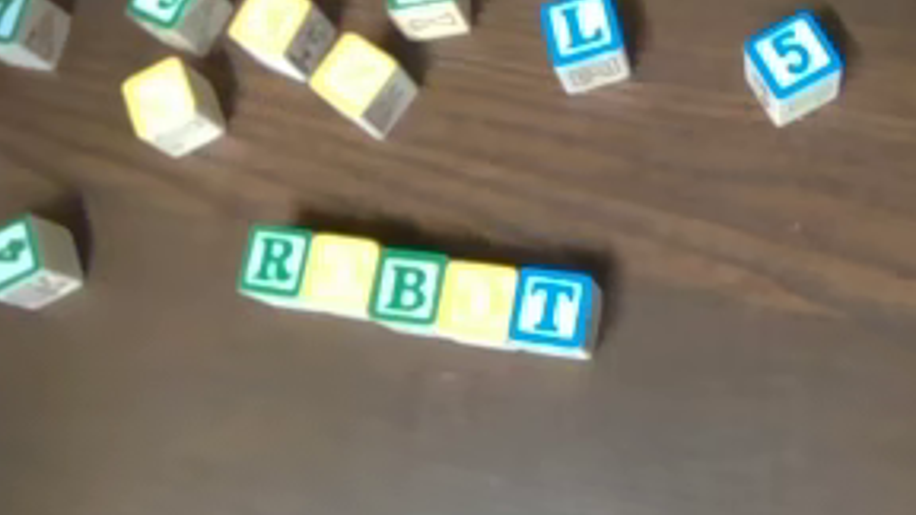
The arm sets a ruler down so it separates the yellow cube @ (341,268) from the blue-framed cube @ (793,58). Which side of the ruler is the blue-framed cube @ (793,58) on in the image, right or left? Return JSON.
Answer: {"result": "right"}
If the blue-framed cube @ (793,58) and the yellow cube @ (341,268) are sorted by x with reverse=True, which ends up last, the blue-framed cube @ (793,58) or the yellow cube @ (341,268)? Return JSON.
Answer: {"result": "the yellow cube"}
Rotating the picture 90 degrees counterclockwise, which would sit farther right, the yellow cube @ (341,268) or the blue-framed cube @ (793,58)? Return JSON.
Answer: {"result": "the yellow cube"}
